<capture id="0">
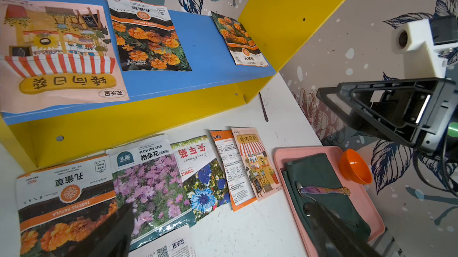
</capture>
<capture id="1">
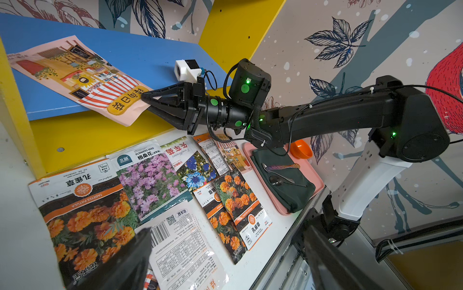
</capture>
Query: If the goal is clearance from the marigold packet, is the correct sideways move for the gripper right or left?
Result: right
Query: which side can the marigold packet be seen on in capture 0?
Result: left
